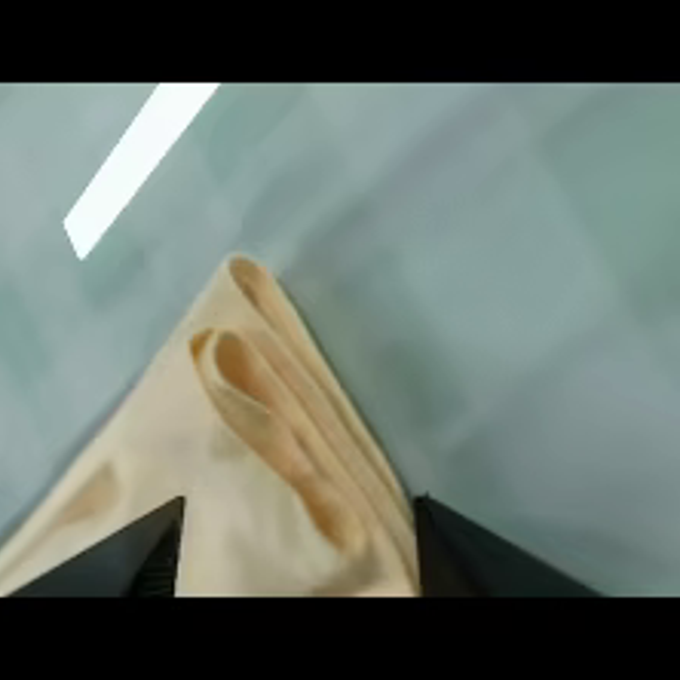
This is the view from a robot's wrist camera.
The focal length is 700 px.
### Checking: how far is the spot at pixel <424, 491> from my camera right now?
Approximately 168 mm

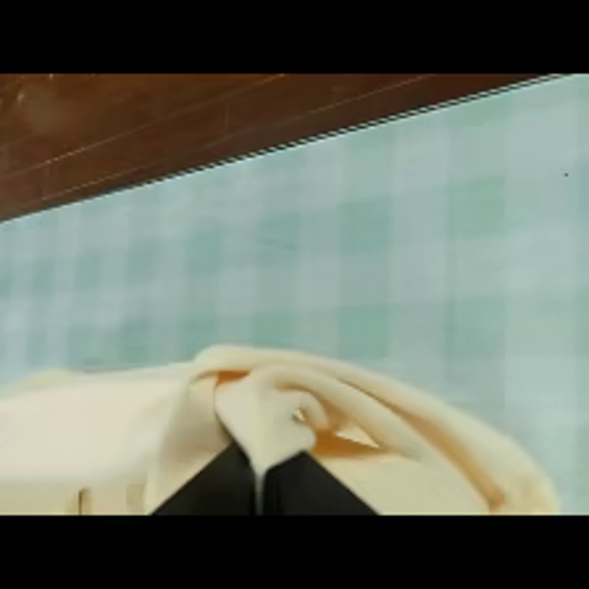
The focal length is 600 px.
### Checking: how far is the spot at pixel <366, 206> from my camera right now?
Approximately 436 mm

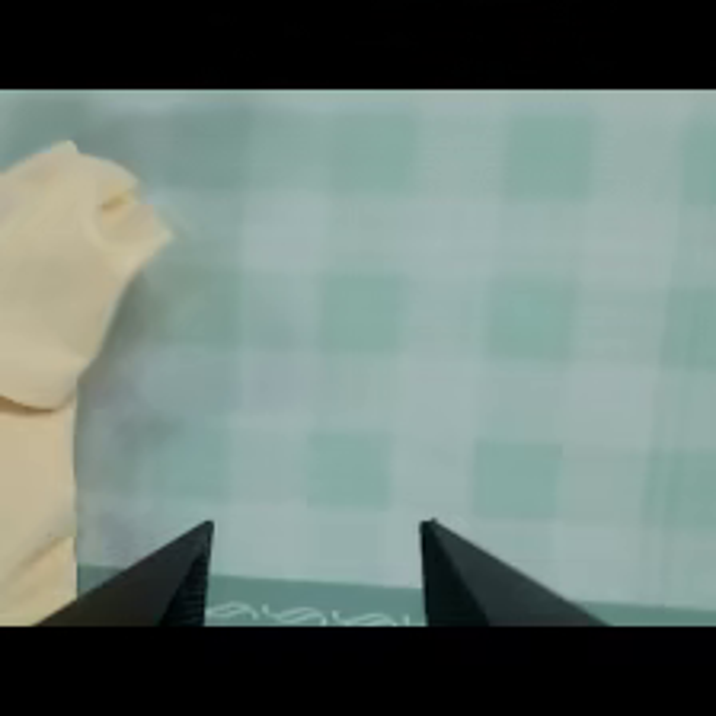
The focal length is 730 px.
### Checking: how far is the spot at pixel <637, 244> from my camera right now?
Approximately 344 mm

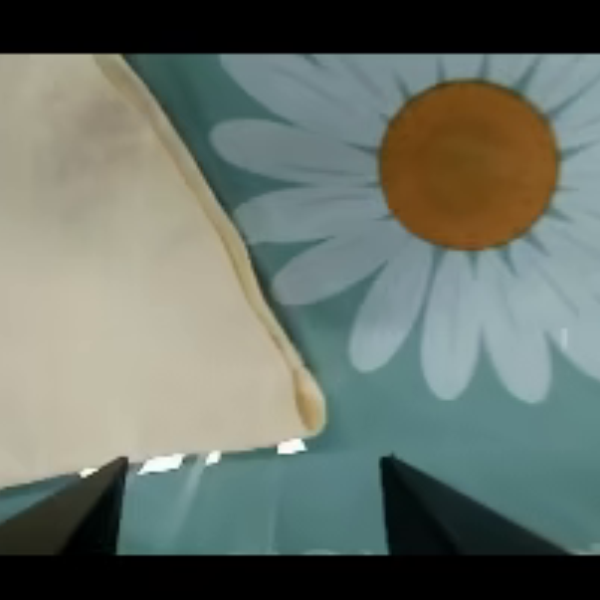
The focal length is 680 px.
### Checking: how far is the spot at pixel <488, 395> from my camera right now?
Approximately 191 mm

